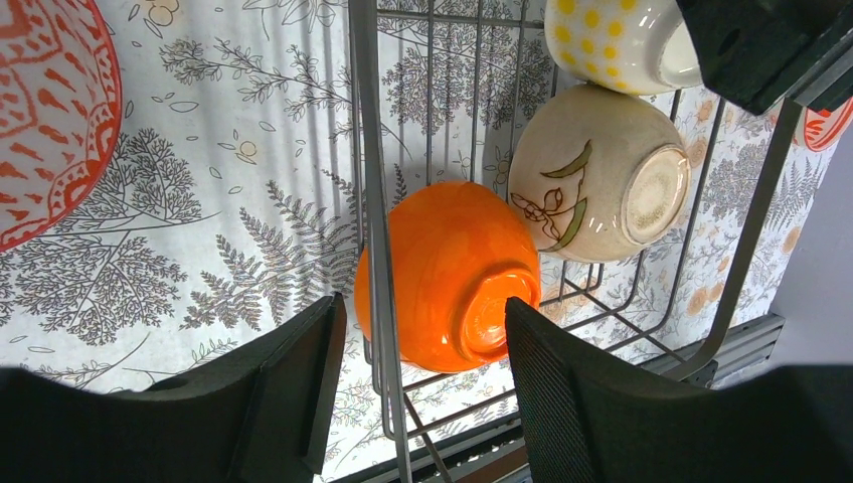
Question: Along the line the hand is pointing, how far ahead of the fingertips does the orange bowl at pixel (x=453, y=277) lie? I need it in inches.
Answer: 1.6 inches in the pointing direction.

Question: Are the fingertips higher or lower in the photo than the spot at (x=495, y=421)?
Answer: In the photo, the fingertips appear higher than the spot at (x=495, y=421).

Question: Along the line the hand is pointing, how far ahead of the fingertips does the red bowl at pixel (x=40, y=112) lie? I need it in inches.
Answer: 2.2 inches in the pointing direction.

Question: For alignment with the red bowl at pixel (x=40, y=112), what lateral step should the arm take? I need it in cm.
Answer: Should be 13.9 centimetres to the left.

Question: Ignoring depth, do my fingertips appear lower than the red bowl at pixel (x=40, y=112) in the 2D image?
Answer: Yes.

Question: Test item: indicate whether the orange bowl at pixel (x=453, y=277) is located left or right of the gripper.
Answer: Right!

